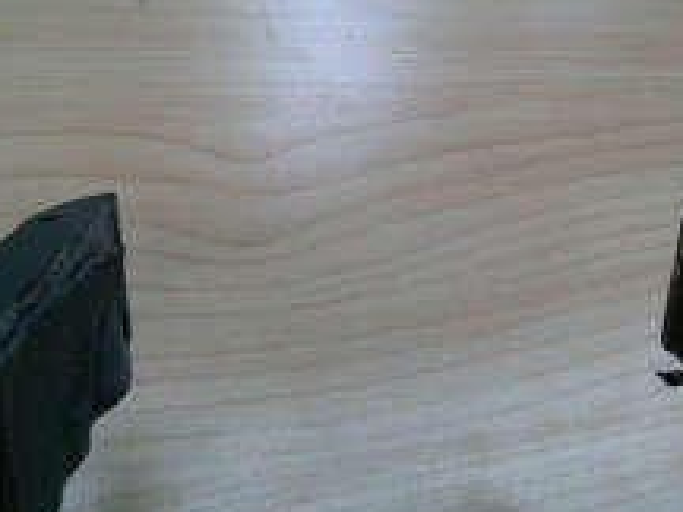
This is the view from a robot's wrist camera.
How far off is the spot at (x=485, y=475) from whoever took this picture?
It's 123 millimetres away.

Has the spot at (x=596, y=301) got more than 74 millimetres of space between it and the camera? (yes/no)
Yes.

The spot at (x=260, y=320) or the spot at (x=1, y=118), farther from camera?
The spot at (x=1, y=118) is further.

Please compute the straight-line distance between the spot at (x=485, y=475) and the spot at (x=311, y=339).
~40 millimetres

